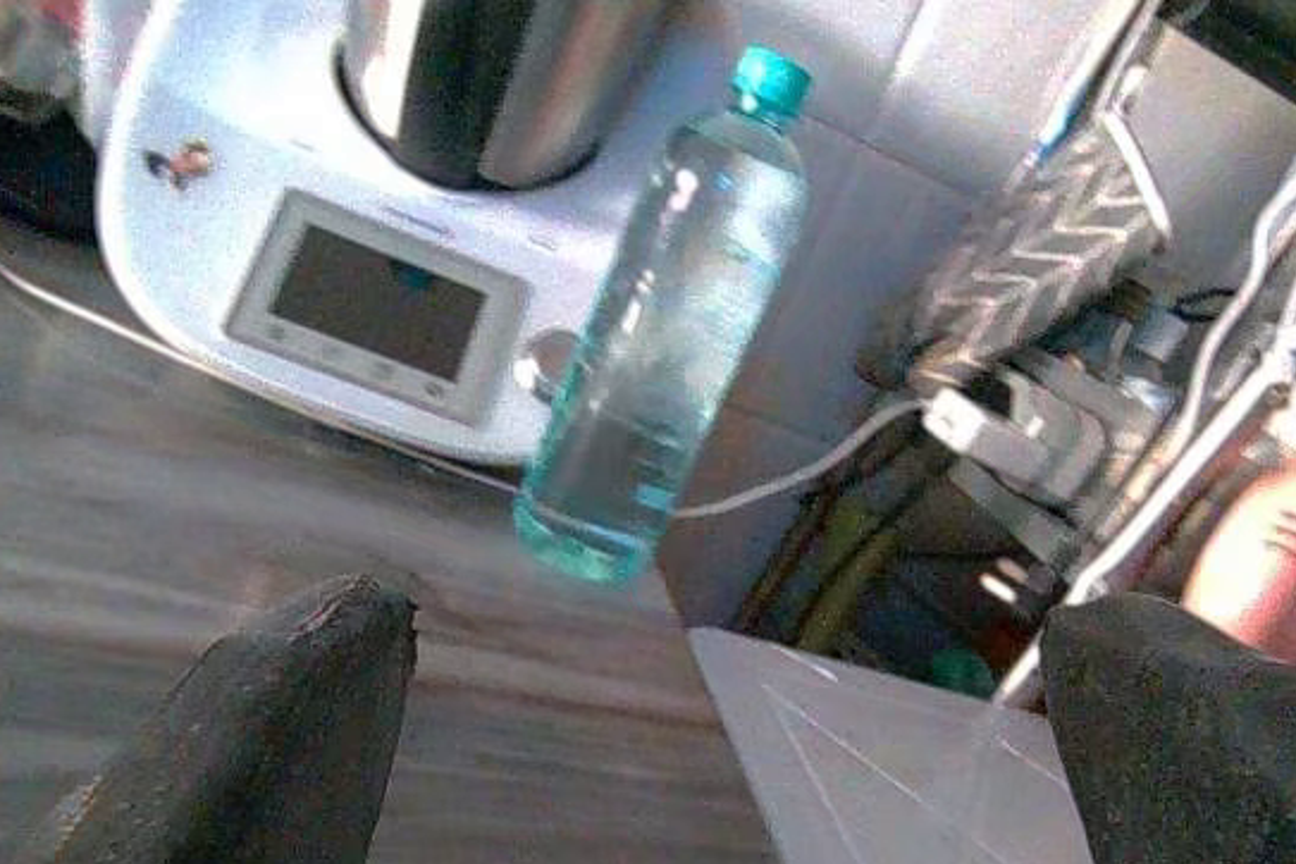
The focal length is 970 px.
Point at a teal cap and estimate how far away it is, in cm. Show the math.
Location: (772, 82)
Edges: (738, 63), (802, 95)
Size in the image = sqrt((802 - 738)**2 + (95 - 63)**2) = 72 px
Actual size ~ 2.8 cm
Depth = focal length * actual size / size in the image = 970 * 2.8 / 72 = 37.7 cm
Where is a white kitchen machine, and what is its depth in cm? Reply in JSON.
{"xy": [321, 266], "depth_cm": 44.9}
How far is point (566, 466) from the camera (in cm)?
42.4
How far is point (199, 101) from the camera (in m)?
0.45
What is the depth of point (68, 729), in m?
0.24
